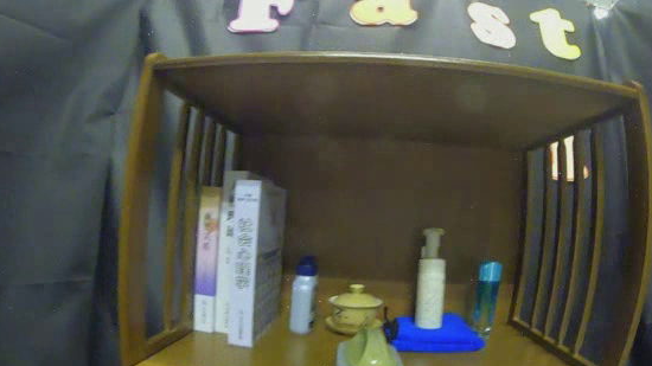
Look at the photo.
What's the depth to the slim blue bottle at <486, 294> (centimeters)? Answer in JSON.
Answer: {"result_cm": 54.0}
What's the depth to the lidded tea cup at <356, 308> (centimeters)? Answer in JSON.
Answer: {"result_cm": 53.5}
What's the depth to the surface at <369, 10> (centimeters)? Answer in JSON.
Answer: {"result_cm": 118.0}
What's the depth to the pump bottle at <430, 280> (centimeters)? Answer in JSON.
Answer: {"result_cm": 56.6}
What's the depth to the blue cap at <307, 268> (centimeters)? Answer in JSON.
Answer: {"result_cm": 55.1}
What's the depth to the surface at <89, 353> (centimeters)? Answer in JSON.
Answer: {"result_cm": 84.1}
